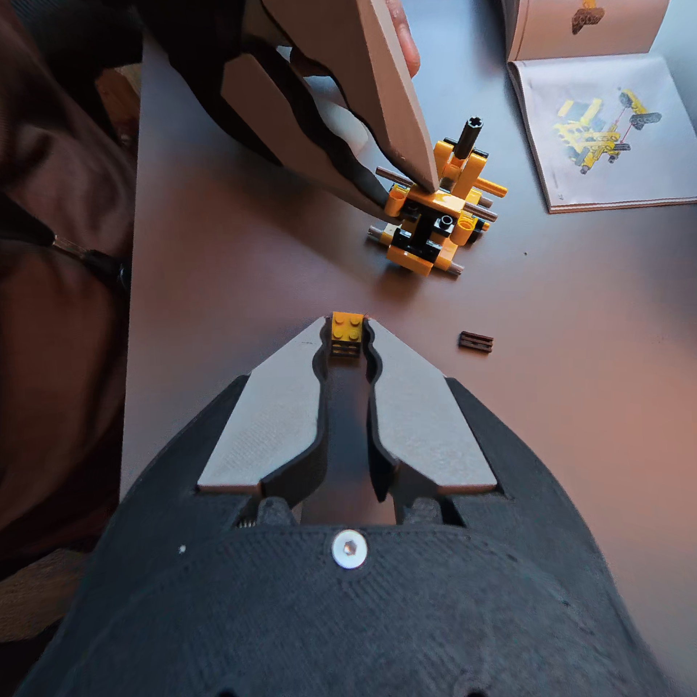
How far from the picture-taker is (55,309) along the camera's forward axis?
0.567ft

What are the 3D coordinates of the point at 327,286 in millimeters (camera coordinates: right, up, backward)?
(-12, 34, -161)

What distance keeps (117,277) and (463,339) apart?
226 millimetres

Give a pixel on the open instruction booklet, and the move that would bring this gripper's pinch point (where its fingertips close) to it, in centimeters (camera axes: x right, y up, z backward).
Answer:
(603, 135), offset (16.2, 12.1, -3.2)

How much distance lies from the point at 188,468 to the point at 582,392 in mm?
174

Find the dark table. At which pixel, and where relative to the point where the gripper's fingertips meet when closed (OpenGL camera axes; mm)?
(565, 377), offset (111, -29, 3)

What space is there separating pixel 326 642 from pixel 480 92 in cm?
28.0

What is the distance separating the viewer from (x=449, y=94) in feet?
0.645

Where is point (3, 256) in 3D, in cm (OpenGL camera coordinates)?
(-18.4, 4.9, -15.6)

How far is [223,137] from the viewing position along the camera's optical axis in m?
0.186

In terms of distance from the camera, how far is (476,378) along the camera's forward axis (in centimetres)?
14.9

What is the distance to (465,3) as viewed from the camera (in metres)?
0.218

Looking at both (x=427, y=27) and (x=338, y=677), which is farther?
(x=427, y=27)

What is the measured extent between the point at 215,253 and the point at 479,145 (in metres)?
0.177

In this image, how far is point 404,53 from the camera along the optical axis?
11.3 centimetres

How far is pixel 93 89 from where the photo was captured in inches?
11.92

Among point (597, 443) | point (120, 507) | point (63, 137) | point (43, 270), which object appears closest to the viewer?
point (120, 507)

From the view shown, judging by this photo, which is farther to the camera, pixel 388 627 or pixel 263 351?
pixel 263 351

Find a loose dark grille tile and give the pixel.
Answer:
(476,342)

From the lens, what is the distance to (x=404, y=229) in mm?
148
